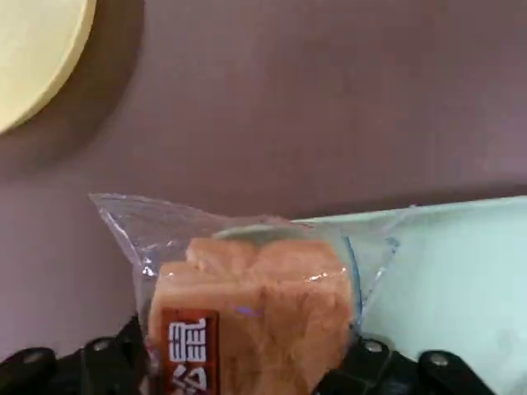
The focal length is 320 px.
**How far does the yellow plate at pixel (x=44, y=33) sit from the gripper fingertips?**
6.5 inches

